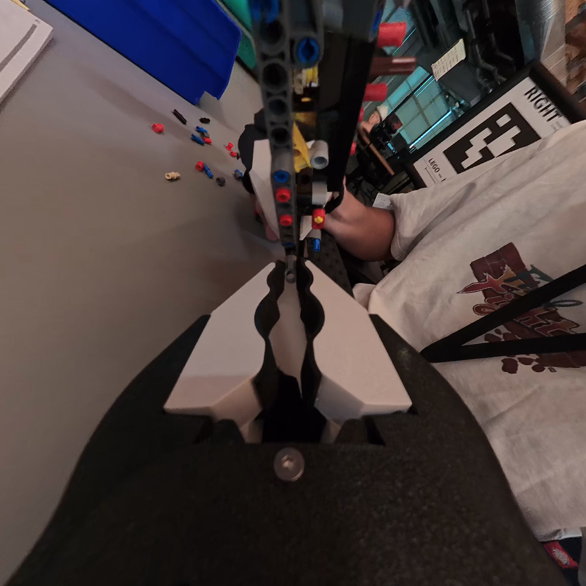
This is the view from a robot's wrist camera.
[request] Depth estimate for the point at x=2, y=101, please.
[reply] Relative to the camera, the point at x=2, y=101 sits at a depth of 0.156 metres.
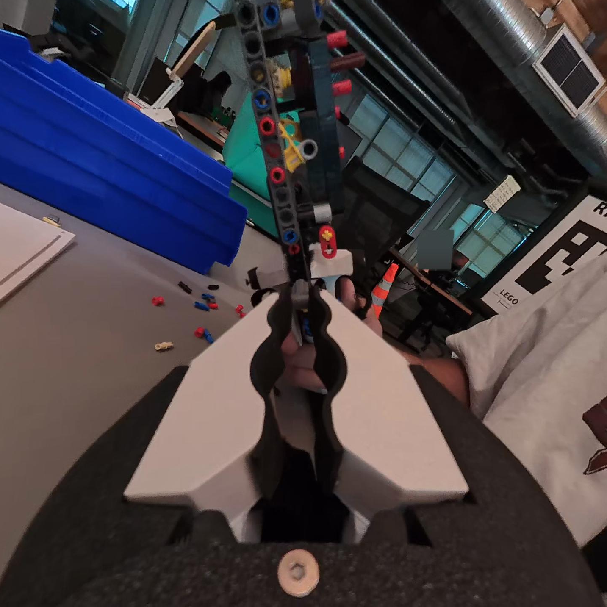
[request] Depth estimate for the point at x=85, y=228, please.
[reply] Relative to the camera, the point at x=85, y=228 sits at a depth of 0.361 metres.
